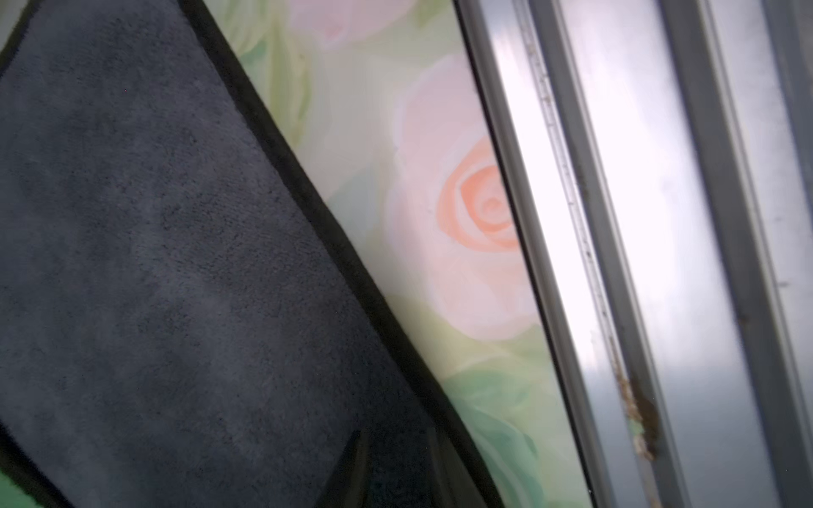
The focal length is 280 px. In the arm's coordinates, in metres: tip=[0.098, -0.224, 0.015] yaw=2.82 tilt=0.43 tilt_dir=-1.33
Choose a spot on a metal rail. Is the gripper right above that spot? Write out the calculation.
Metal rail: at (616, 220)
Spot straight below the gripper: (403, 417)
Gap right in the image ≈ 0.061 m
Gap up in the image ≈ 0.063 m
Image right, in the arm's axes = (cos(yaw), sin(yaw)) = (cos(2.82), sin(2.82)) = (-0.949, 0.316)
Image up, in the arm's axes = (-sin(yaw), cos(yaw)) = (-0.316, -0.949)
Move = gap right · image right + gap up · image up = 0.061 · (-0.949, 0.316) + 0.063 · (-0.316, -0.949) = (-0.078, -0.041) m
Goal = tip + move = (0.098, -0.224) + (-0.078, -0.041) = (0.020, -0.265) m
Length of the move = √((-0.078)² + (-0.041)²) = 0.088 m
Lined up (within 0.02 m)? 0.088 ≥ 0.02, so no
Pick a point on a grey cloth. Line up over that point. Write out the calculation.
Grey cloth: at (153, 264)
Spot straight below the gripper: (403, 417)
Gap right in the image ≈ -0.114 m
Gap up in the image ≈ 0.047 m
Image right, in the arm's axes = (cos(yaw), sin(yaw)) = (cos(2.82), sin(2.82)) = (-0.949, 0.316)
Image up, in the arm's axes = (-sin(yaw), cos(yaw)) = (-0.316, -0.949)
Move = gap right · image right + gap up · image up = -0.114 · (-0.949, 0.316) + 0.047 · (-0.316, -0.949) = (0.093, -0.081) m
Goal = tip + move = (0.098, -0.224) + (0.093, -0.081) = (0.191, -0.305) m
Length of the move = √(0.093² + (-0.081)²) = 0.123 m
Lined up before the move (within 0.02 m)? 0.123 ≥ 0.02, so no
